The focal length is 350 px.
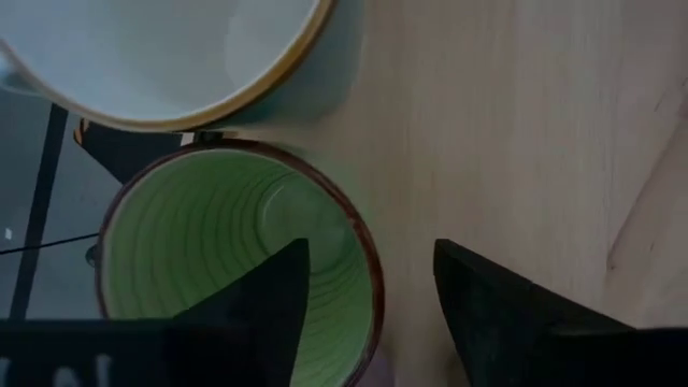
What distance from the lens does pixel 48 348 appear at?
3.4 cm

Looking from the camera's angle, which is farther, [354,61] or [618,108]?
[618,108]

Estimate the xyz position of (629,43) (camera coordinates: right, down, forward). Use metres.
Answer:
(0.239, -0.130, 0.291)

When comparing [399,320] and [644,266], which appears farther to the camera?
[644,266]

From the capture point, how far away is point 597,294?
0.590ft

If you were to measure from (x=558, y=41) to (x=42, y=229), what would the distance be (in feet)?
5.508

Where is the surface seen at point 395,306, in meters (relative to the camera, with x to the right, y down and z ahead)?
(0.027, 0.061, 0.194)

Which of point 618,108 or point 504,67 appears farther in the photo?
point 618,108

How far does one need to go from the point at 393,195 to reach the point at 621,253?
26.5 centimetres

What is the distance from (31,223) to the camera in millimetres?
1289

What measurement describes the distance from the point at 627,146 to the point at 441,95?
0.235 meters

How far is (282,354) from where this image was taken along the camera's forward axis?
75 mm

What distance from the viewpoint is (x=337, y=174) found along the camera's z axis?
18.8 centimetres

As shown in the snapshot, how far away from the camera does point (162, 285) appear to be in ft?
0.358

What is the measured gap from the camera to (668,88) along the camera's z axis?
0.292 metres

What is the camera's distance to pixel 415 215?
18.6 cm

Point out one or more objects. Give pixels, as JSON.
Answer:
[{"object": "green mug", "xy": [242, 263]}]

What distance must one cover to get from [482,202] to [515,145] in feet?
0.108
